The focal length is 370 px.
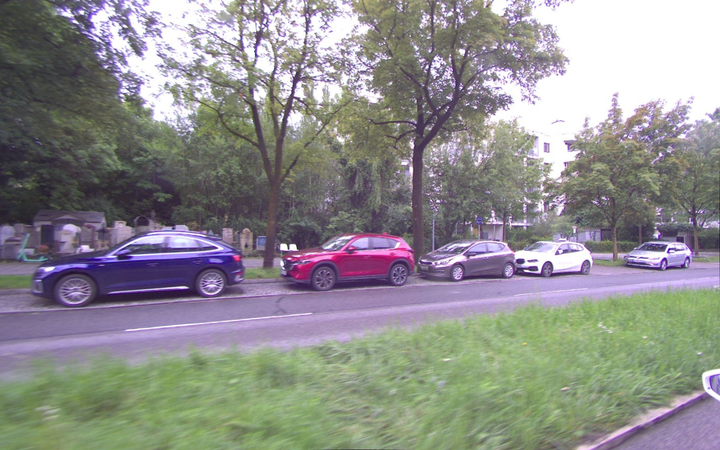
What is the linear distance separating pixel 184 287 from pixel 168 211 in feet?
65.2

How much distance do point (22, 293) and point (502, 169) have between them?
78.2ft

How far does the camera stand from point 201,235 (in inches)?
377

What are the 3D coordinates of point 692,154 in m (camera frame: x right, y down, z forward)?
(23.78, -5.10, 26.68)

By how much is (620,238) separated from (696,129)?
11858mm

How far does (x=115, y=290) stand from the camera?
918cm

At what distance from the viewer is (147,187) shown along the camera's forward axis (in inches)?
1081

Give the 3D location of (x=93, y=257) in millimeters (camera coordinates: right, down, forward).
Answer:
(-6114, 654, 8393)

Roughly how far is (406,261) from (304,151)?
19.2ft

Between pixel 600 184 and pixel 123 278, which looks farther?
pixel 600 184

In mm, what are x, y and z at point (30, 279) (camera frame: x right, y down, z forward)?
(-8506, 1283, 9439)

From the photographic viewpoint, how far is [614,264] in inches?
780

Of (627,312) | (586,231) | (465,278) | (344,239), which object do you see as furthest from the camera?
(586,231)

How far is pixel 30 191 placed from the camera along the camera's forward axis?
75.5 feet

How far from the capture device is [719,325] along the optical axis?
4.46 m

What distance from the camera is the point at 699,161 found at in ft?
86.6

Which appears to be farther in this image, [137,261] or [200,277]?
[200,277]

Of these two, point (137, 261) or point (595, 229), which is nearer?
point (137, 261)

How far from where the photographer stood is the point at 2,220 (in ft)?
65.2

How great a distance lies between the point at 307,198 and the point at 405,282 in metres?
16.8

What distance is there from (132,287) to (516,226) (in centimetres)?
4649

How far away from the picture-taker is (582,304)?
5682 mm

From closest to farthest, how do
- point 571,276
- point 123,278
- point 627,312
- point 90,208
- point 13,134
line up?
1. point 627,312
2. point 123,278
3. point 571,276
4. point 13,134
5. point 90,208
